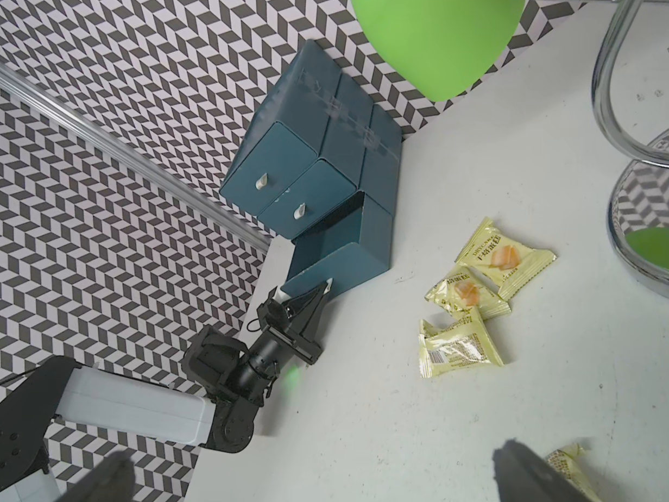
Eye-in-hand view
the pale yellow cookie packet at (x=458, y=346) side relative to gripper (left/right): right
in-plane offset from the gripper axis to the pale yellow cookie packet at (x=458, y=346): right by 14.8 cm, down by 13.1 cm
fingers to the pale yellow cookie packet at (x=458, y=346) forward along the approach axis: 19.6 cm
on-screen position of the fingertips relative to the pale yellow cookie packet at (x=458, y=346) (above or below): below
